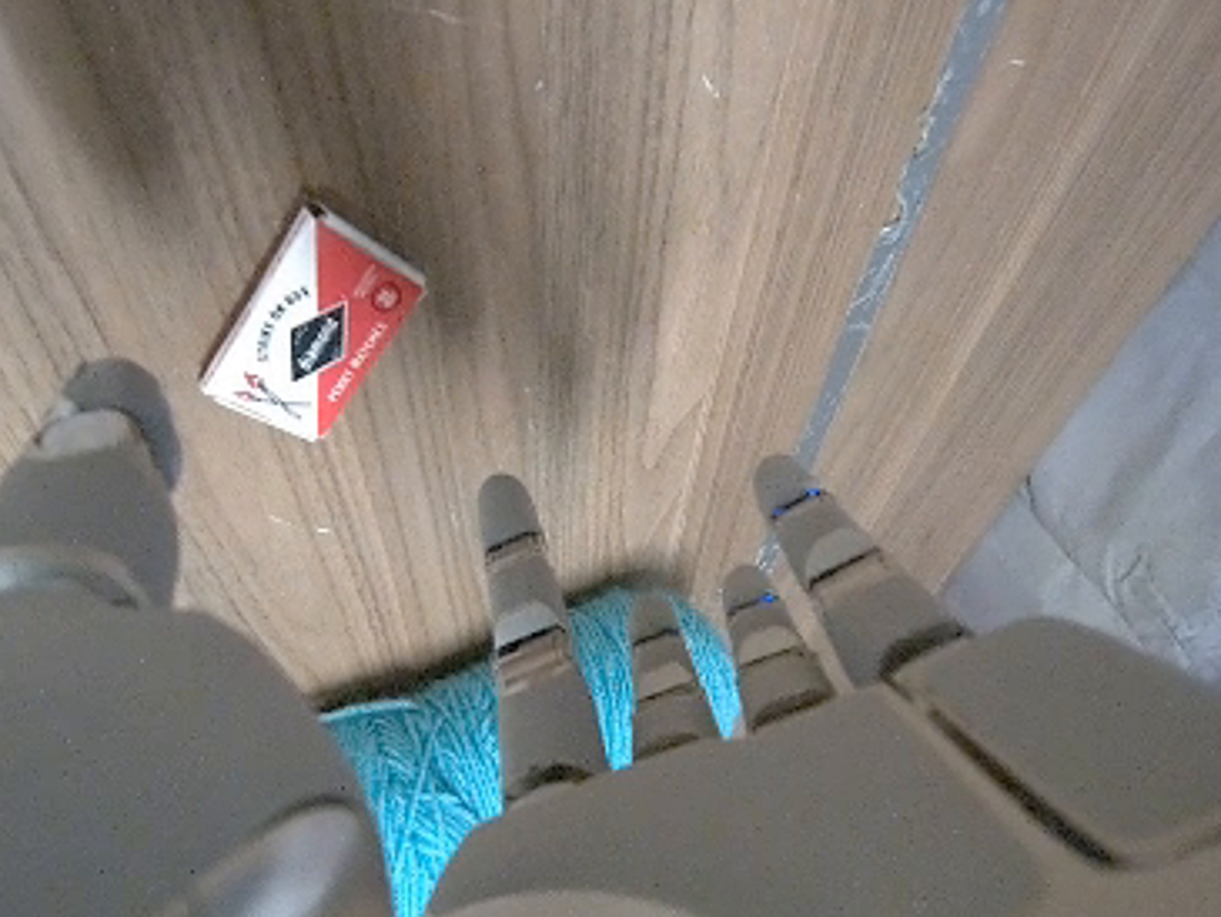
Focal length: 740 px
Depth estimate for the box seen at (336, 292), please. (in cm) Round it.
19
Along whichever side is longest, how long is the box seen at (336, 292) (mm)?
54
